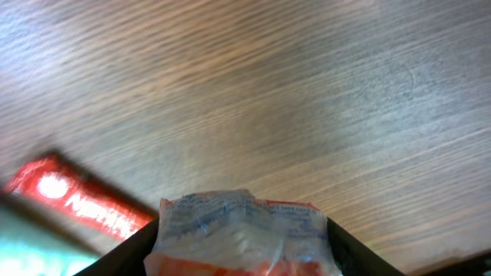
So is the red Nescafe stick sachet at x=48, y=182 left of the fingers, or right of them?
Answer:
left
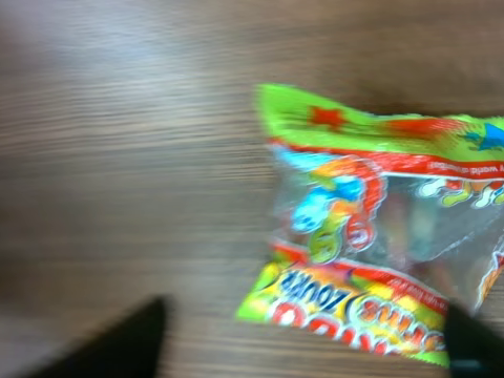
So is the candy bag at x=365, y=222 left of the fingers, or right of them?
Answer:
right
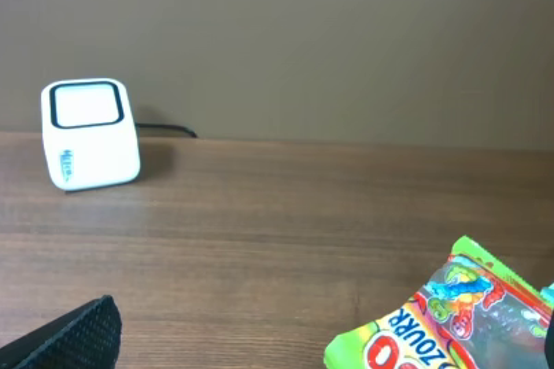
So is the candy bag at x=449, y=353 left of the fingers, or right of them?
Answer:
right
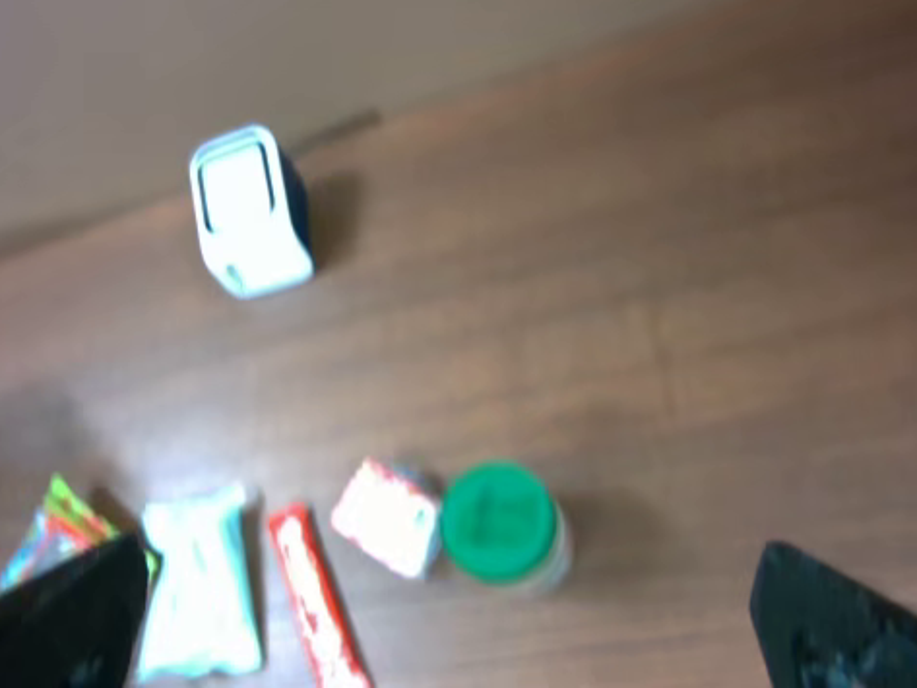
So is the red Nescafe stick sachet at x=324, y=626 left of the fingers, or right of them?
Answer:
left
